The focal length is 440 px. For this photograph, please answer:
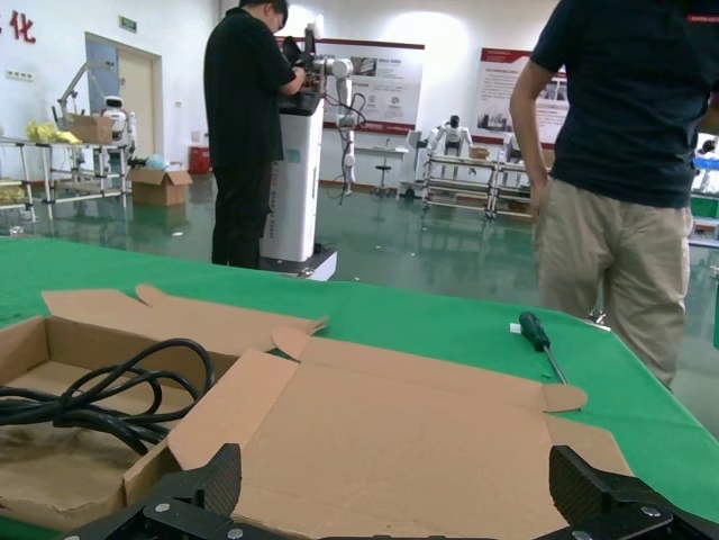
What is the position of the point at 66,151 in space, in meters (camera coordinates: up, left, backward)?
(1.344, 3.269, -4.822)

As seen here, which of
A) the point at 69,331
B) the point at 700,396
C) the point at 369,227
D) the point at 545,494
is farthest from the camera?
the point at 369,227

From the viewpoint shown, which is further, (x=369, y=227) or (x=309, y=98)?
(x=369, y=227)

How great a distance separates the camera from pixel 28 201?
12.666ft

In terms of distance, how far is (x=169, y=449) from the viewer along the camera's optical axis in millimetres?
303

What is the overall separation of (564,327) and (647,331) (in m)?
0.684

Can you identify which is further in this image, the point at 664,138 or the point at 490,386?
the point at 664,138

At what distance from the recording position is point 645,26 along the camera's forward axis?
40.24 inches

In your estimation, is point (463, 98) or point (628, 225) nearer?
point (628, 225)

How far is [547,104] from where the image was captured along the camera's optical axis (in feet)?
20.036

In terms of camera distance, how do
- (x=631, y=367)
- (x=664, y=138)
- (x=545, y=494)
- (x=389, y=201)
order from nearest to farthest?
(x=545, y=494) < (x=631, y=367) < (x=664, y=138) < (x=389, y=201)

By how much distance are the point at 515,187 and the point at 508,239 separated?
144.5 cm

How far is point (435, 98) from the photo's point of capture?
635.1 centimetres

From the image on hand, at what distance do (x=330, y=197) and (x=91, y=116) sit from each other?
293.5 cm

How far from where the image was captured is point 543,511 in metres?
0.293

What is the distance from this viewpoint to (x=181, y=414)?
34.7cm

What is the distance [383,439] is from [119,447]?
0.225 metres

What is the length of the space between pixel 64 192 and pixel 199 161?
2.336 metres

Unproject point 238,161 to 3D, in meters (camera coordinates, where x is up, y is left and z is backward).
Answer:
(0.547, 0.607, -2.164)

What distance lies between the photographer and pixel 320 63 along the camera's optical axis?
2.576 m

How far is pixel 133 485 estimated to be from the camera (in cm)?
26.8

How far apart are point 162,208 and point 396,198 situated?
319.6 centimetres

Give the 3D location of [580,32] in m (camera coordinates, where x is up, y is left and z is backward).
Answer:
(0.608, -0.552, -1.101)
